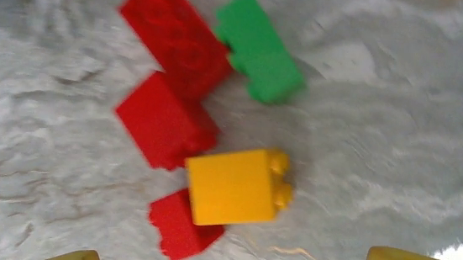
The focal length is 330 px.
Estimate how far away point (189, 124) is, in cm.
15.5
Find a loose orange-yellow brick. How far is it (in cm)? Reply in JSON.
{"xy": [238, 187], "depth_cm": 14.7}
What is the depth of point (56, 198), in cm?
22.1
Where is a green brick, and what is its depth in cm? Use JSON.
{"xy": [255, 46], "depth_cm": 14.3}
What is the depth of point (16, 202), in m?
0.233
